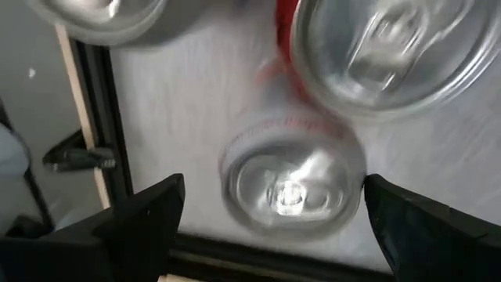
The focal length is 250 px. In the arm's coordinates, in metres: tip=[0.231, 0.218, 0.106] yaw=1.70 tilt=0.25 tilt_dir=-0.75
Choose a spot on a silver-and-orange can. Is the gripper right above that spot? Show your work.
Silver-and-orange can: pixel (293, 188)
Spot straight below the gripper: (275, 187)
Gap right in the picture ≈ 0.007 m
Gap up in the picture ≈ 0.003 m
Picture right, in the arm's axes = (cos(yaw), sin(yaw)) = (cos(1.70), sin(1.70)) = (-0.129, 0.992)
Picture up, in the arm's axes = (-sin(yaw), cos(yaw)) = (-0.992, -0.129)
Move = gap right × picture right + gap up × picture up = 0.007 × (-0.129, 0.992) + 0.003 × (-0.992, -0.129) = (-0.004, 0.007) m
New position = tip + move = (0.231, 0.218) + (-0.004, 0.007) = (0.227, 0.225) m
Length of the move = √((-0.004)² + 0.007²) = 0.008 m
Lined up (within 0.02 m)? 0.008 < 0.02, so yes
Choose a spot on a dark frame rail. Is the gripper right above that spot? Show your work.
Dark frame rail: pixel (94, 117)
Spot straight below the gripper: (275, 187)
Gap right in the picture ≈ -0.179 m
Gap up in the picture ≈ -0.022 m, ignoring height (the point only appears above the landing spot because of the viewpoint)
Picture right, in the arm's axes = (cos(yaw), sin(yaw)) = (cos(1.70), sin(1.70)) = (-0.129, 0.992)
Picture up, in the arm's axes = (-sin(yaw), cos(yaw)) = (-0.992, -0.129)
Move = gap right × picture right + gap up × picture up = -0.179 × (-0.129, 0.992) + (-0.022) × (-0.992, -0.129) = (0.045, -0.175) m
New position = tip + move = (0.231, 0.218) + (0.045, -0.175) = (0.276, 0.043) m
Length of the move = √(0.045² + (-0.175)²) = 0.181 m
Lined up (within 0.02 m)? 0.181 ≥ 0.02, so no
